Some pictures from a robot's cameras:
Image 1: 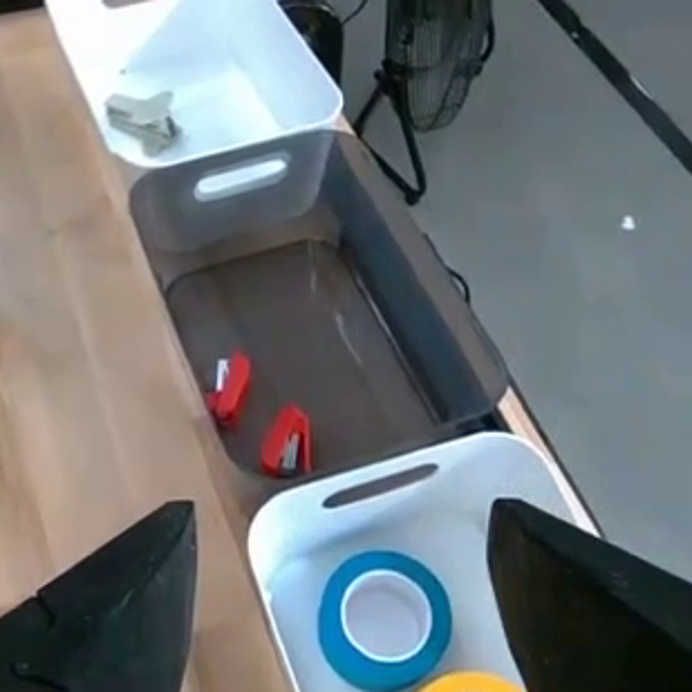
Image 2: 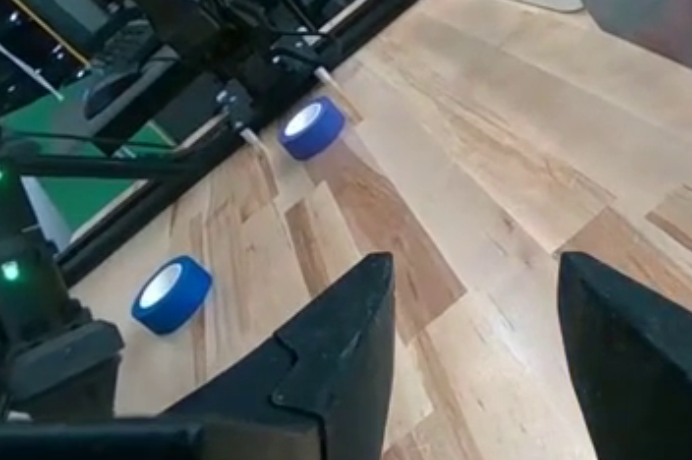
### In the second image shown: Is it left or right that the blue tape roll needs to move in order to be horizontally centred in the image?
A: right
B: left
A

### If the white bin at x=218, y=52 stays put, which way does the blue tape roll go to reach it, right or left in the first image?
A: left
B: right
A

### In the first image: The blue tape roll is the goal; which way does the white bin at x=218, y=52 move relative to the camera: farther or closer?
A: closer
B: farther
A

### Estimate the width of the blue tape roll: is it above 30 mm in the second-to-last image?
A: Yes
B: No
A

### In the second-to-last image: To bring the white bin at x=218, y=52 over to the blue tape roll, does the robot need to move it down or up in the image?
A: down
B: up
A

